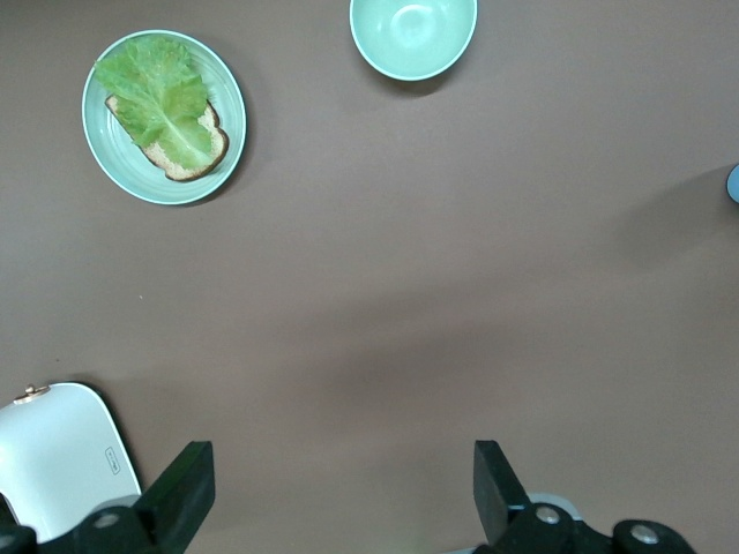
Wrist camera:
The estimated depth of the point at (107, 177) from the camera is 573 mm.
From the viewpoint of this photo, the point at (325, 388) is 616 mm away.
In terms of distance to the camera, between the point at (144, 476) and the point at (506, 51) the larger belongs to the point at (144, 476).
From the viewpoint of this photo, the point at (280, 362) is 612 mm away.
The depth at the point at (400, 208) is 564 mm.
The camera is separated from the point at (462, 253) by 571 mm.
